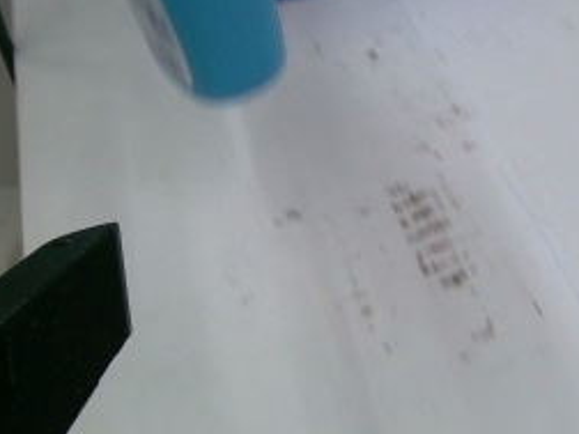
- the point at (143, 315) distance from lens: 285 mm
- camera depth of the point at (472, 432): 243 mm
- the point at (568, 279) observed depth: 275 mm
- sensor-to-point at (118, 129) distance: 348 mm
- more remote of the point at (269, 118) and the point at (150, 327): the point at (269, 118)
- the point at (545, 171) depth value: 309 mm
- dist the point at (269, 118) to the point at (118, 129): 104 mm
